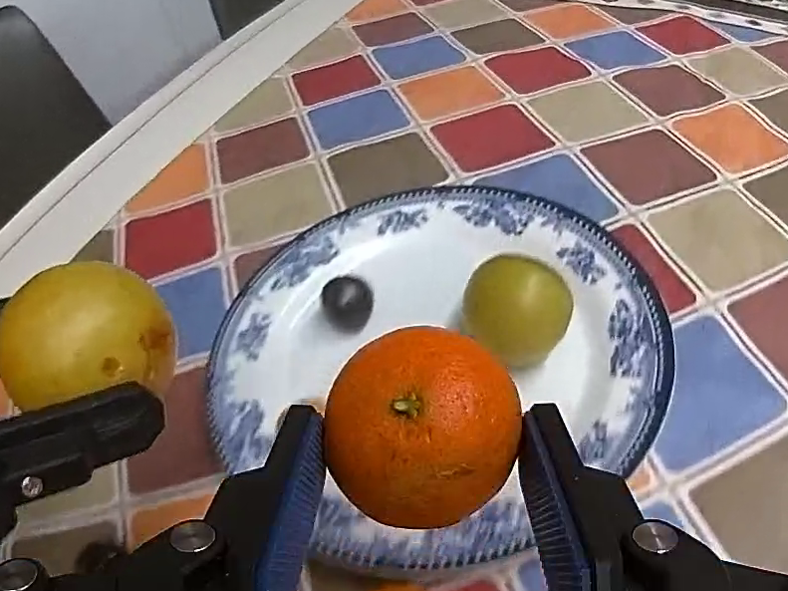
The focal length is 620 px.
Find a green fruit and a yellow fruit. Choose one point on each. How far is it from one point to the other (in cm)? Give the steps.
Green fruit: at (518, 308), depth ≈ 24.6 cm
Yellow fruit: at (85, 333), depth ≈ 12.3 cm
Gap in the image plane ≈ 11.5 cm
Depth gap = 24.6 - 12.3 = 12.3 cm
Distance = sqrt(gap in the image plane^2 + depth gap^2) = sqrt(11.5^2 + 12.3^2) = 16.8 cm
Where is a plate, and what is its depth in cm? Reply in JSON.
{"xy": [633, 358], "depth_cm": 25.6}
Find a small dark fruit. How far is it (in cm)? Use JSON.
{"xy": [349, 303], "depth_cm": 29.2}
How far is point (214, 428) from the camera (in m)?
0.257
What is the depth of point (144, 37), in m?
1.027
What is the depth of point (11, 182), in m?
0.705
